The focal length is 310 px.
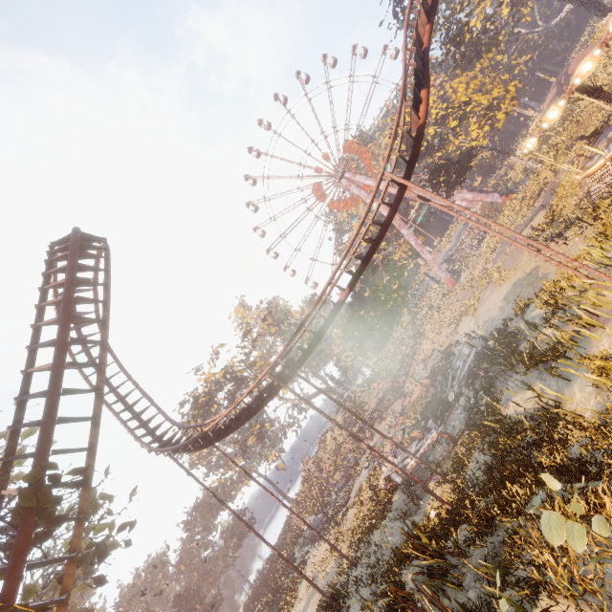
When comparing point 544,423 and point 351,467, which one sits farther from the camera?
point 351,467

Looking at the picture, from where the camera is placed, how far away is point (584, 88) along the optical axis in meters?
17.3

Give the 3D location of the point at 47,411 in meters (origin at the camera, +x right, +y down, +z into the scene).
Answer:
(-7.74, 3.16, 9.16)

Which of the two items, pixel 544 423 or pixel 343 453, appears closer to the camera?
pixel 544 423

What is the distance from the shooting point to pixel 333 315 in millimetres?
15031

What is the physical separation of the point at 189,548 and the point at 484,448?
219 ft

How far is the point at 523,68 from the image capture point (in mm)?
58062

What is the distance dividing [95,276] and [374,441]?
33.9 meters

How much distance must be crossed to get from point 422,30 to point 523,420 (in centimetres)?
1785

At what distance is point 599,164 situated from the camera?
54.2 feet

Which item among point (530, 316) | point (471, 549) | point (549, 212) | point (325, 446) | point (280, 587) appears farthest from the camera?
point (325, 446)

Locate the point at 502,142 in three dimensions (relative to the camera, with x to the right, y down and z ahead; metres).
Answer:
(39.39, -32.68, 61.34)

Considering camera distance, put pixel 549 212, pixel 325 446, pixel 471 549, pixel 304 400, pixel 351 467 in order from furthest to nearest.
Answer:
pixel 325 446 > pixel 351 467 > pixel 549 212 > pixel 304 400 > pixel 471 549

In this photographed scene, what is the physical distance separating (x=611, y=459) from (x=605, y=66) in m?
45.0

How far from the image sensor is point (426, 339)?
46156 millimetres

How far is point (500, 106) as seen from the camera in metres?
37.0

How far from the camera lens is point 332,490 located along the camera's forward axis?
139ft

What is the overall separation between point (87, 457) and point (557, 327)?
62.8 ft

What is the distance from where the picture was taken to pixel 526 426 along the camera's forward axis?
1134cm

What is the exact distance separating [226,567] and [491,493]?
74051 mm

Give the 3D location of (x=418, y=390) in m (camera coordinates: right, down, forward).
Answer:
(9.50, 7.15, 25.86)

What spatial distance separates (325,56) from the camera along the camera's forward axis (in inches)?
2213

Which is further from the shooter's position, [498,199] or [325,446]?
[325,446]
